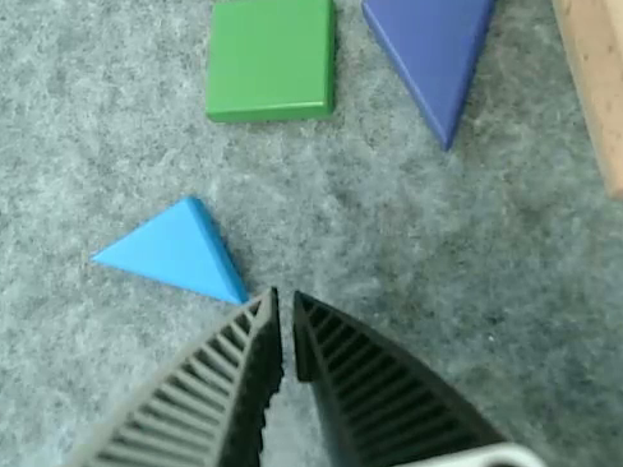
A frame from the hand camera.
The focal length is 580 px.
Q: Tell me the distance from the viewpoint to the dark blue triangle at (441, 28).
[A] 0.155 meters [B] 0.236 meters
A: A
Q: Camera-to-light blue triangle at (174, 250) range?
[A] 0.353 meters [B] 0.758 meters [C] 0.164 meters [D] 1.627 meters
A: C
Q: how far away is the green square at (272, 56) from the camera in this shot
[A] 0.245 meters [B] 0.162 meters
A: B
Q: Estimate the distance between the camera and point (419, 221).
[A] 0.428 meters [B] 0.260 meters [C] 0.096 meters [D] 0.158 meters
A: D
Q: What is the direct line distance between the tray at (594, 81) and the dark blue triangle at (441, 28)?
[A] 0.042 meters [B] 0.010 meters [C] 0.005 meters [D] 0.021 meters
A: A
Q: Under 0.22 meters from the camera, the tray at (594, 81)?
[A] Yes [B] No
A: A
